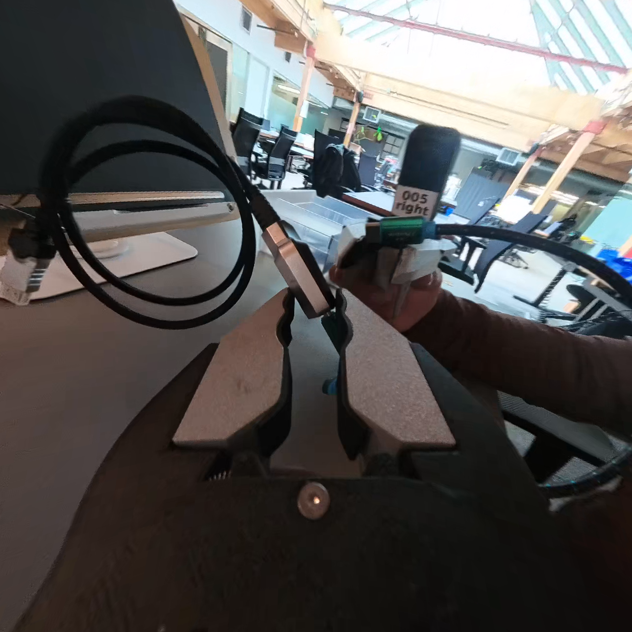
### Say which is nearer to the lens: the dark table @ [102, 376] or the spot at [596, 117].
the dark table @ [102, 376]

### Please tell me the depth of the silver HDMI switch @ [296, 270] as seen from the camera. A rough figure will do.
around 12 cm

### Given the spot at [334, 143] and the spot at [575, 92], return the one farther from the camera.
the spot at [575, 92]

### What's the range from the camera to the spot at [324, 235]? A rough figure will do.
around 42 cm

